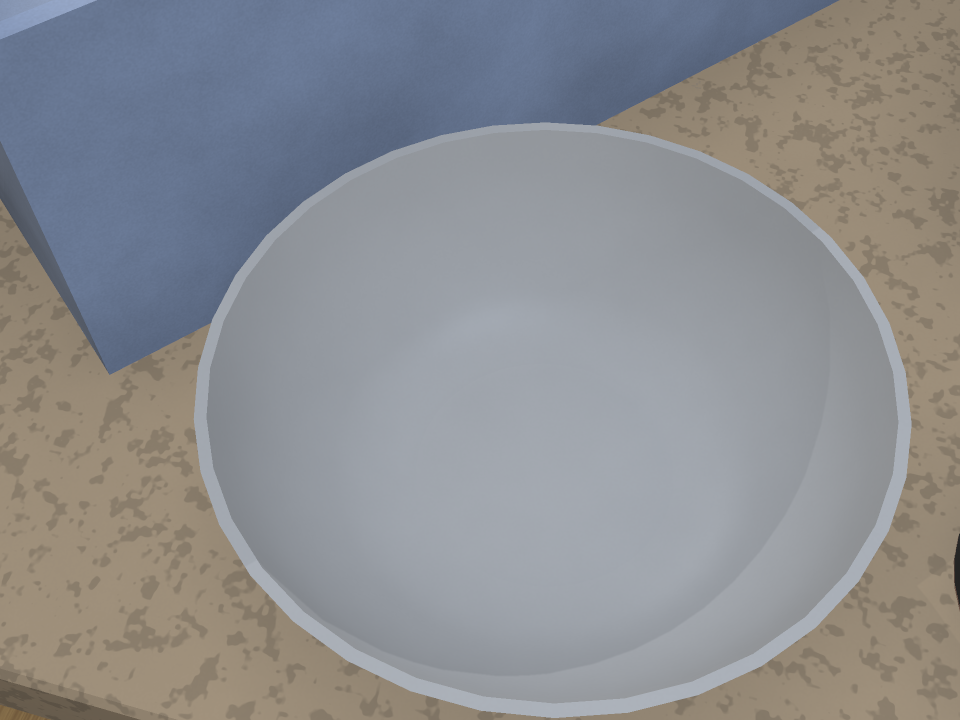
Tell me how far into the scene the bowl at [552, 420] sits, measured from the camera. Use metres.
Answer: 0.341
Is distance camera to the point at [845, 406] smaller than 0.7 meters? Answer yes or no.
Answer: yes
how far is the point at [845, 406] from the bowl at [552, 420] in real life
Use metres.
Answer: 0.080
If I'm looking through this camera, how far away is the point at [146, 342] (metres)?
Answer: 0.358
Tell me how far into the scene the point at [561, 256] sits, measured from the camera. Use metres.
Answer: 0.357
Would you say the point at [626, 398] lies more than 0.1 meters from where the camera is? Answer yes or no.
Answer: yes
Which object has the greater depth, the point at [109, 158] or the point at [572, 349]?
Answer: point at [572, 349]
